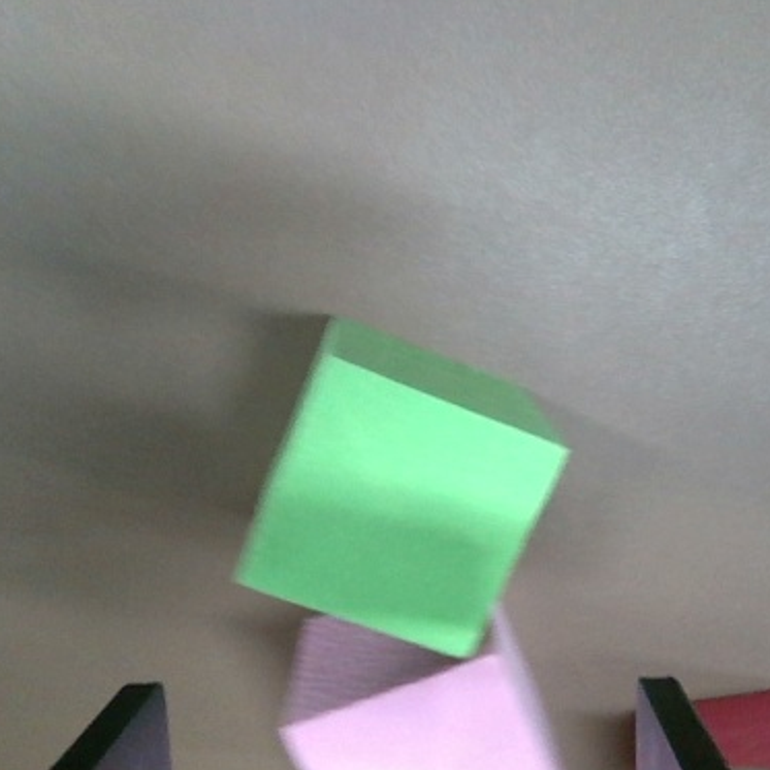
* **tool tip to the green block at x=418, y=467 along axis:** 1.1 inches
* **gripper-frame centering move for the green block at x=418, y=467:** 0.1 inches right; 1.6 inches up
